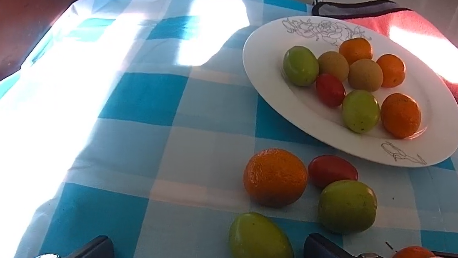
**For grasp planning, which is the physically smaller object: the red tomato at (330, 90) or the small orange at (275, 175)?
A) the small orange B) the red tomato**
B)

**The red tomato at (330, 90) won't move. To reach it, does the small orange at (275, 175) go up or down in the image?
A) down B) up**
B)

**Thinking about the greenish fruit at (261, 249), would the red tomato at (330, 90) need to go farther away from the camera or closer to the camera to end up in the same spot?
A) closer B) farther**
A)

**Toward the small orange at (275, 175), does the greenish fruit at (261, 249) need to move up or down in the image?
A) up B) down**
A)

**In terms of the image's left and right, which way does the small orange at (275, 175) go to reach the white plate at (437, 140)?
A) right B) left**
A)

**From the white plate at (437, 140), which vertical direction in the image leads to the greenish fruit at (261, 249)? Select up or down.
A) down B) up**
A)

